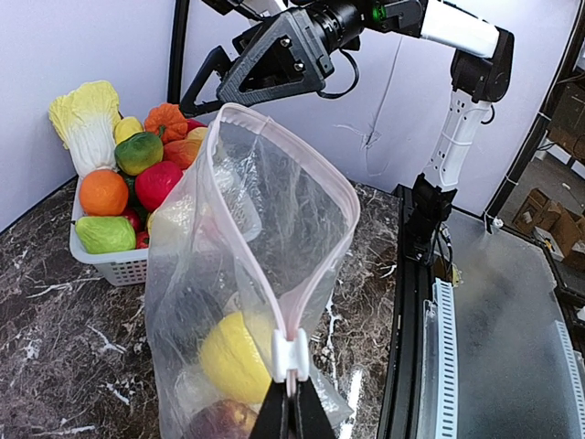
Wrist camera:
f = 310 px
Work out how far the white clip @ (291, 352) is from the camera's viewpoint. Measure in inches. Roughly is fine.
Around 3 in.

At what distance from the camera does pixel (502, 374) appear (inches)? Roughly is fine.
Around 16 in.

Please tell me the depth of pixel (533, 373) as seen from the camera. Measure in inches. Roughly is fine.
Around 16 in.

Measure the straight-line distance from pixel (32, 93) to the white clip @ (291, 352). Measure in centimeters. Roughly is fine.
Around 64 cm.

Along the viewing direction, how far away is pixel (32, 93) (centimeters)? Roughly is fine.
Around 42 cm.

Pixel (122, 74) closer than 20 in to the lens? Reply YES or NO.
NO.

